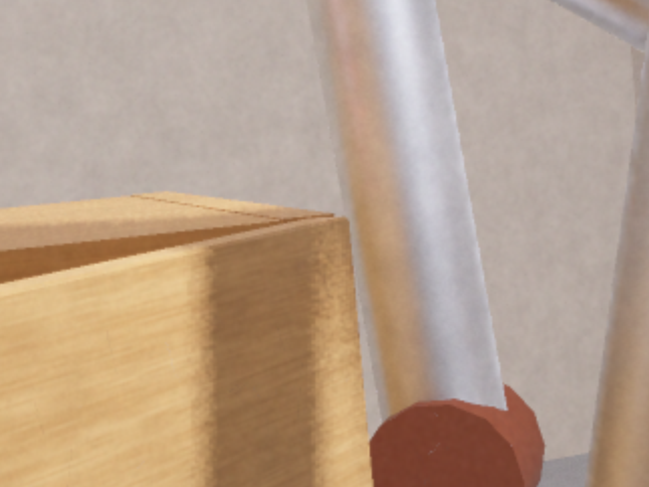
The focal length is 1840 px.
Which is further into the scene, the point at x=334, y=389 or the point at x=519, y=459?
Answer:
the point at x=519, y=459
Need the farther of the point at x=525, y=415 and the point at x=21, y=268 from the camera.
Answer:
the point at x=525, y=415
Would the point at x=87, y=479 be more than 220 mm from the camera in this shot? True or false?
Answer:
true
